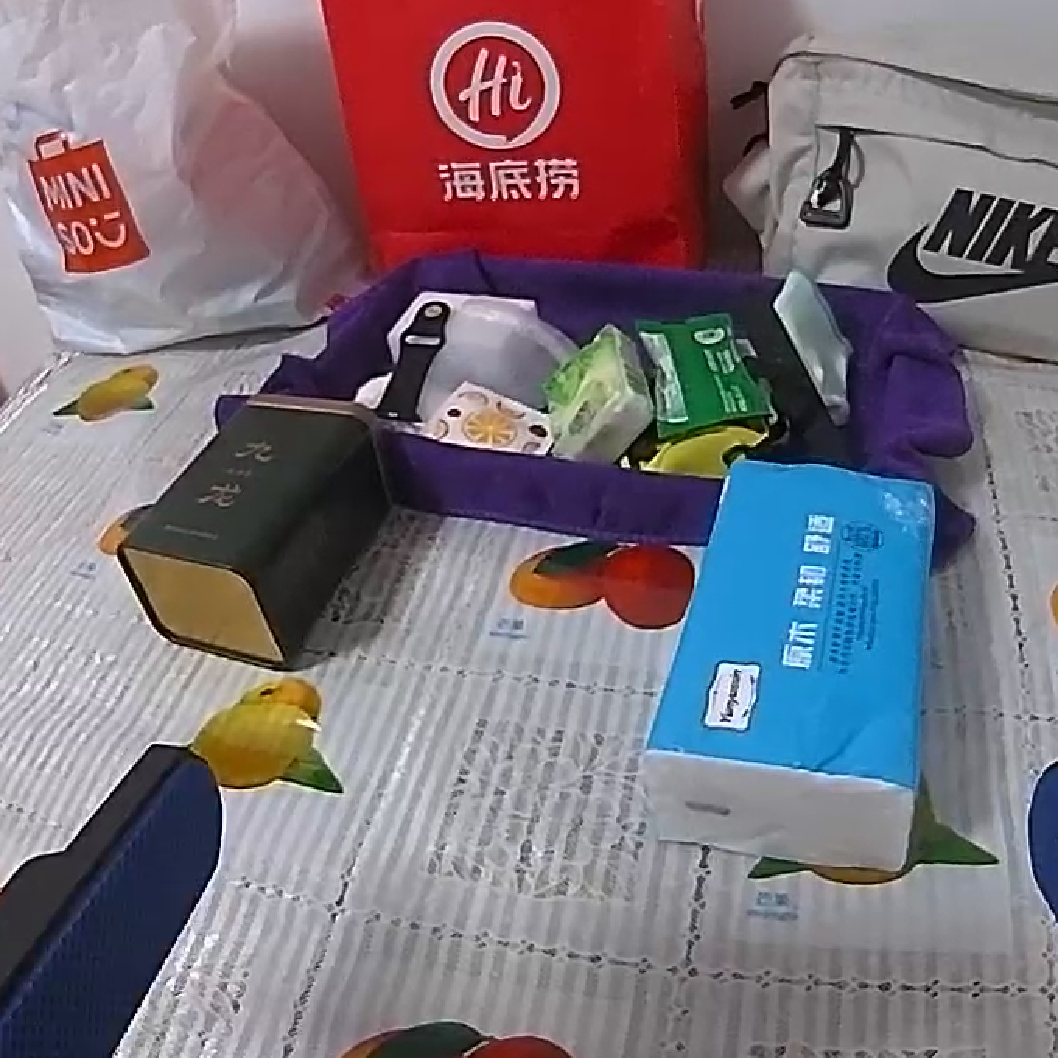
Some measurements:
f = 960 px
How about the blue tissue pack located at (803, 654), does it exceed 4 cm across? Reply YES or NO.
YES

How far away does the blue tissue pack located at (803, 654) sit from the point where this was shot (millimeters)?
Depth: 317 mm.

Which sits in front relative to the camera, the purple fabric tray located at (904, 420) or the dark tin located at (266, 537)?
Closer: the dark tin

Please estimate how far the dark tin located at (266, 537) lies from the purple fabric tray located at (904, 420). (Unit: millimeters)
Approximately 301 mm.

